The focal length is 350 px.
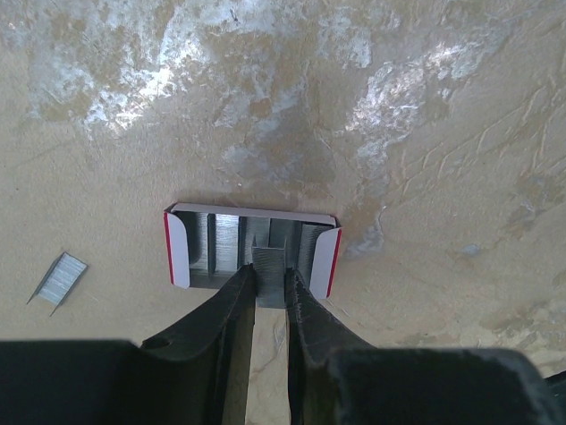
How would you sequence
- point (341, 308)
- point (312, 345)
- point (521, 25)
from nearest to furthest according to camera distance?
point (312, 345), point (521, 25), point (341, 308)

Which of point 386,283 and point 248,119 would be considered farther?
point 386,283

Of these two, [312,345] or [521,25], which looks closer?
[312,345]

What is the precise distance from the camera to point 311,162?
138 millimetres

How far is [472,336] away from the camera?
0.18 metres

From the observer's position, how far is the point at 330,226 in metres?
0.14

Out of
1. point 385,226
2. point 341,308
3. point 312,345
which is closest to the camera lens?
point 312,345

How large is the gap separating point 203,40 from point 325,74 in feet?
0.14

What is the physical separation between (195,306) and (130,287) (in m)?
0.03

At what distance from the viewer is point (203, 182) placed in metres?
0.14

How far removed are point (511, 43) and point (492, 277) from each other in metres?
0.10

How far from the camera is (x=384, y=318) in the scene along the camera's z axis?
0.18m

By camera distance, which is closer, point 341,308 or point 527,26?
point 527,26

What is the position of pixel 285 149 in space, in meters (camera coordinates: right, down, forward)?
(0.001, -0.024, 0.136)

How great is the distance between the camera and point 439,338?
18.1 cm

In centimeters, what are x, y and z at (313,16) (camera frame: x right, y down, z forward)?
(1.0, -6.4, 11.4)

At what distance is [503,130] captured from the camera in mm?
128

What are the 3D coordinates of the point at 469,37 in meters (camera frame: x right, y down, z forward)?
(0.062, -0.058, 0.114)

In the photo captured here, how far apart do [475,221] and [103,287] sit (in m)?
0.18

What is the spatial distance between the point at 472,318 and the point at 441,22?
138mm

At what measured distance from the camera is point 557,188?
0.450 ft

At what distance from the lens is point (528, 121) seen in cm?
12.5

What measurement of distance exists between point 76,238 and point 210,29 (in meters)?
0.11
